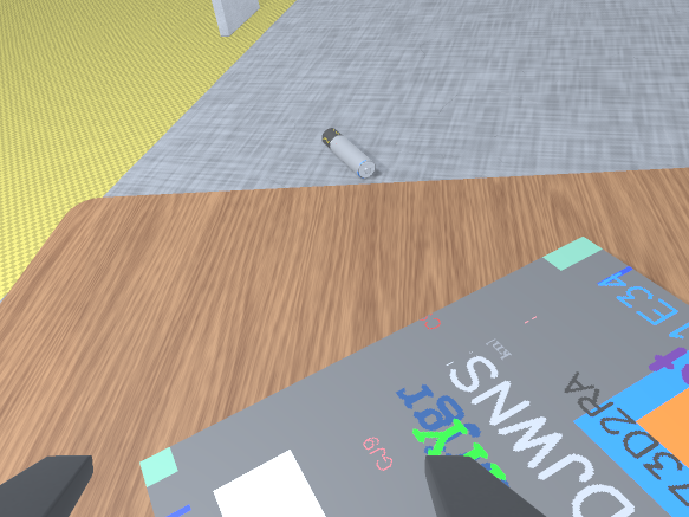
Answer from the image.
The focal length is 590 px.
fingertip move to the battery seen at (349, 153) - right 27 mm, then up 36 mm, then forward 227 mm
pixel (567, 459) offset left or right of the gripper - right 78 mm
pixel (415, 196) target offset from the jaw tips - right 58 mm, then up 17 mm, then forward 200 mm
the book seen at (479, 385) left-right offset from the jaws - right 60 mm
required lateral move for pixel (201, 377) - left
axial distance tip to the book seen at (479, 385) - 83 mm
